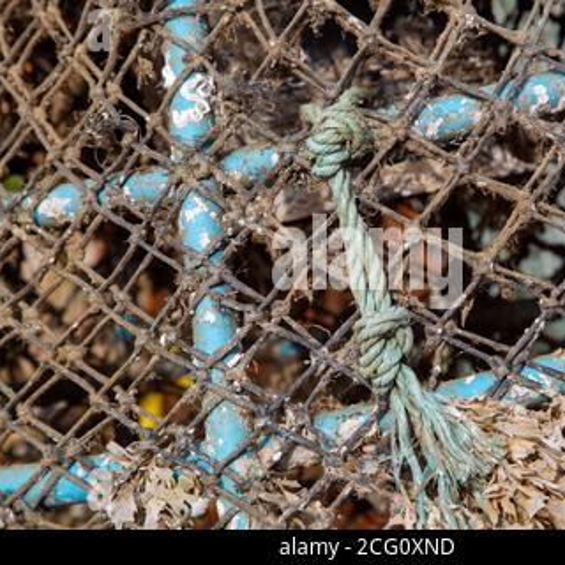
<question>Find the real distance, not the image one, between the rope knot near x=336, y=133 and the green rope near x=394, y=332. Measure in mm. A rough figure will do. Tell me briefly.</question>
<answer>Best guess: 99 millimetres.</answer>
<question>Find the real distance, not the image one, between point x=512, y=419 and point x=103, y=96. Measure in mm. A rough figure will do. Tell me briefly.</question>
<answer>Best guess: 274 millimetres.</answer>
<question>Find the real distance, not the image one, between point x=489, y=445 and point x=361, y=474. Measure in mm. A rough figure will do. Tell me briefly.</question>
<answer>Best guess: 69 millimetres.</answer>
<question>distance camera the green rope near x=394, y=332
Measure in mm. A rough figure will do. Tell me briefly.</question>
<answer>Estimated at 660 millimetres.</answer>
